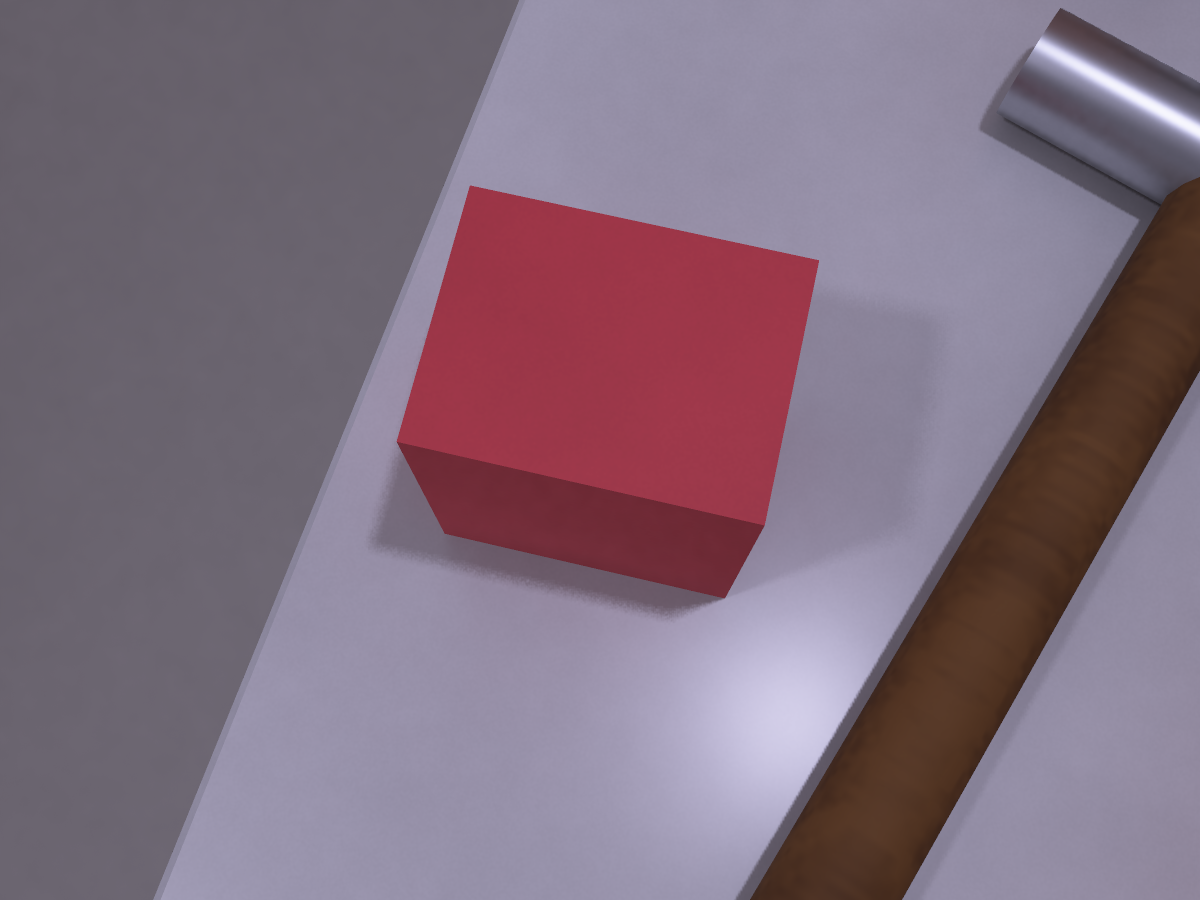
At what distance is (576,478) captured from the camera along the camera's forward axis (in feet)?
0.74

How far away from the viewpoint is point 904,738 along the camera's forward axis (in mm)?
261

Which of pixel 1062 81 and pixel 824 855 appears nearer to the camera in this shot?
pixel 824 855

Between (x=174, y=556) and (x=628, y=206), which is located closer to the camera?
(x=628, y=206)

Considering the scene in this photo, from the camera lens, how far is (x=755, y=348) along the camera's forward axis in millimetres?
231

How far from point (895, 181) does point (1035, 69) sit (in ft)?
0.13

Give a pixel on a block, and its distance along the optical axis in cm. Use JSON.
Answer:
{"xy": [606, 390], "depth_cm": 22.9}

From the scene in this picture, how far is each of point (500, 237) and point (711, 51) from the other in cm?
12.0

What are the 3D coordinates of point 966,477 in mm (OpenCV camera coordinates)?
(82, 6, 301)

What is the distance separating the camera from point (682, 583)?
28.8 centimetres

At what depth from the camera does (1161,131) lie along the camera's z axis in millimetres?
297

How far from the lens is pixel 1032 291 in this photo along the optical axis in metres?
0.31

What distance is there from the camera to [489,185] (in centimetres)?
32.0

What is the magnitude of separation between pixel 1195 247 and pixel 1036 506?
69mm

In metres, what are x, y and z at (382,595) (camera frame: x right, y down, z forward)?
(-0.047, 0.032, 0.294)

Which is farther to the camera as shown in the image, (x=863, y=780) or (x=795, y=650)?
(x=795, y=650)

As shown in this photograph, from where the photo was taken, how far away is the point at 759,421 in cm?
22.8

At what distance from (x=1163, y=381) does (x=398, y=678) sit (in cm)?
17.3
